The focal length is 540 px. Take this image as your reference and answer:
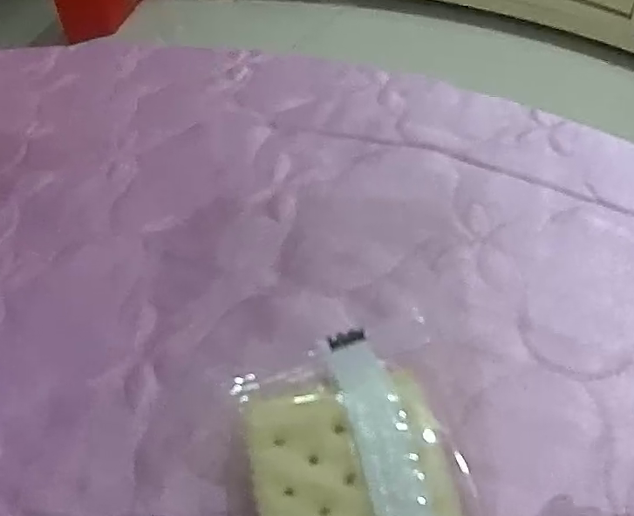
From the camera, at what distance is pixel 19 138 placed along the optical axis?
22.8cm

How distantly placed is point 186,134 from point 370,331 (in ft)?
0.387

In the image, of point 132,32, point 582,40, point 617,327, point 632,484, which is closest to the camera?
point 632,484

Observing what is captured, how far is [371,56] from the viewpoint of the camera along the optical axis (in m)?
1.089

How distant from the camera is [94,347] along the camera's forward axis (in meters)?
0.144

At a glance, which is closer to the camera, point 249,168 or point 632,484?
point 632,484

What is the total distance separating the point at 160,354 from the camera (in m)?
0.140

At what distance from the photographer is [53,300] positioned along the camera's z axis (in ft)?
0.517

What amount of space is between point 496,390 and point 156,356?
0.296 feet

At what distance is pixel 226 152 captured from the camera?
0.640 feet

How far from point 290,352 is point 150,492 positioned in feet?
0.166

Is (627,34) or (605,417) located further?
(627,34)

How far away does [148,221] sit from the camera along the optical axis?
175 mm

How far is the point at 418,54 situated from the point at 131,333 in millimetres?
1081

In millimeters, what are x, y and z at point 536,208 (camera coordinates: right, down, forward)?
(71, -19, 165)

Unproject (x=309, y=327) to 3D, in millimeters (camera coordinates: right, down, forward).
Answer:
(-2, 18, 141)

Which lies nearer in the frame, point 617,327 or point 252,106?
point 617,327

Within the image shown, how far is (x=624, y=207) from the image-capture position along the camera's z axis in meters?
0.164

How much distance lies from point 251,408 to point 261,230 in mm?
70

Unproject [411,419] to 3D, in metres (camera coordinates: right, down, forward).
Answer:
(0.020, 0.034, 0.107)

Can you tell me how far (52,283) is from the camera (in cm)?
16.3

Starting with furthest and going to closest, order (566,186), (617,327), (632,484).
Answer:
(566,186)
(617,327)
(632,484)

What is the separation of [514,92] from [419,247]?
0.955 m
